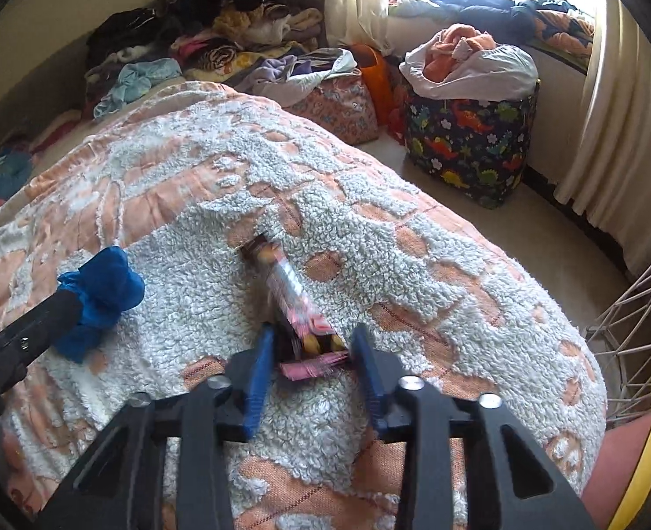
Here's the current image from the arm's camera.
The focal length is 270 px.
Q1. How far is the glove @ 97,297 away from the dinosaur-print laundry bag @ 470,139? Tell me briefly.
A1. Around 942 millimeters, point to point.

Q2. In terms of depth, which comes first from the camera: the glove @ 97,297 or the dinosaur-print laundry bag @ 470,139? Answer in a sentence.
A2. The glove is in front.

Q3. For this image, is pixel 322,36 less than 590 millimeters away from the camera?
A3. No

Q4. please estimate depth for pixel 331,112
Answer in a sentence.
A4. The camera is 997 millimeters from pixel 331,112.

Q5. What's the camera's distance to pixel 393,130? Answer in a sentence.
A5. The camera is 1215 millimeters from pixel 393,130.

